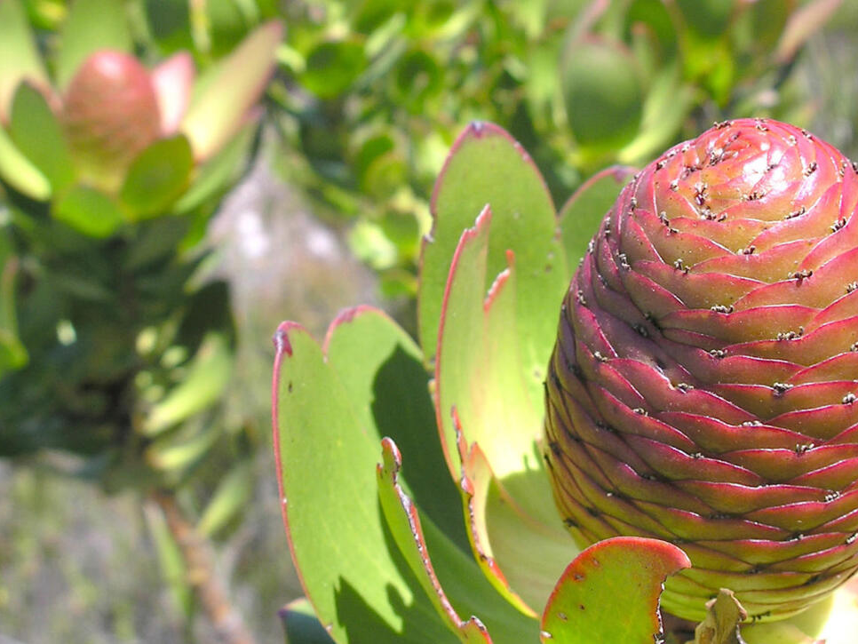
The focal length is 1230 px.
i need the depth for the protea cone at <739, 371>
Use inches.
4 in
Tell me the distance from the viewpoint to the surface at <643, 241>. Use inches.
4 in
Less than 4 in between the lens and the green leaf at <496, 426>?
No
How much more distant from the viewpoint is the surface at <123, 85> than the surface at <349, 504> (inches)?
2 in
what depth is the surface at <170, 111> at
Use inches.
8 in
